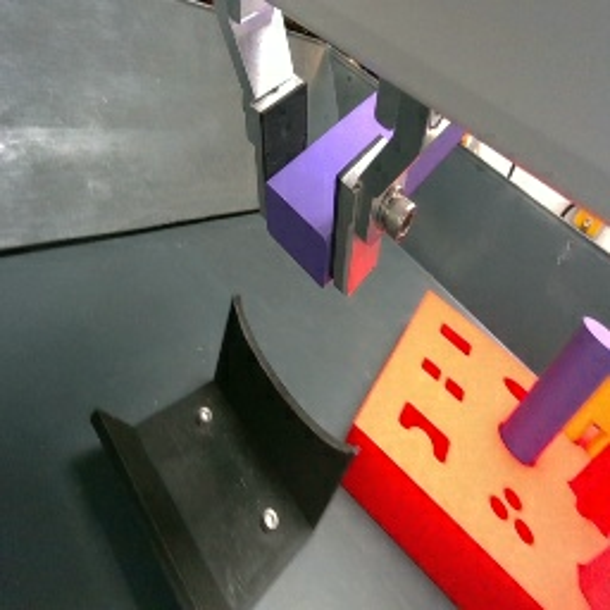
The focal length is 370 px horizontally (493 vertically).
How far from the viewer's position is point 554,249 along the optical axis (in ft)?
1.681

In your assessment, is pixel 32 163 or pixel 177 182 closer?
pixel 32 163

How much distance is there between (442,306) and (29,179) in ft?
1.416

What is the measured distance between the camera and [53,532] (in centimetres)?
21.0

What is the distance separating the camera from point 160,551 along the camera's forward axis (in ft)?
0.624

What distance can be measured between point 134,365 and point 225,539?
0.129 metres

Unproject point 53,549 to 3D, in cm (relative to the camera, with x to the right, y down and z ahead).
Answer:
(-13.6, 10.2, 20.5)

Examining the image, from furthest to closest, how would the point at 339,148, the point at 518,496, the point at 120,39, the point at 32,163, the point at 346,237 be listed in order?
1. the point at 120,39
2. the point at 32,163
3. the point at 518,496
4. the point at 339,148
5. the point at 346,237

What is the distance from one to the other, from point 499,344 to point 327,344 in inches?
11.86

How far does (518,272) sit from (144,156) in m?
0.512

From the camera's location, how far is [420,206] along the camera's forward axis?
612 mm

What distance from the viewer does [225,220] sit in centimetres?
47.8

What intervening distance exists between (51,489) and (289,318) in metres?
0.242

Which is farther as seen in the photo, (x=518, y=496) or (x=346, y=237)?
(x=518, y=496)

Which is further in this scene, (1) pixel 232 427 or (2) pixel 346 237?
(1) pixel 232 427

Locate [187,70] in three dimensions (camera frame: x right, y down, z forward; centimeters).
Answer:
(-13.6, -21.6, 45.2)

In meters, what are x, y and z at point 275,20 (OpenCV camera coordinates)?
(-0.008, -0.072, 0.124)

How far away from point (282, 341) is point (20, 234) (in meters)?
0.243

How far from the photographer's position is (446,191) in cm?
58.9

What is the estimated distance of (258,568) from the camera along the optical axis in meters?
0.232

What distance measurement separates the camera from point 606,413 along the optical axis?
34.5 centimetres

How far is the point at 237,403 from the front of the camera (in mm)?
292

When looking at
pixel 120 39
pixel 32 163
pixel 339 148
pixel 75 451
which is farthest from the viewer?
pixel 120 39
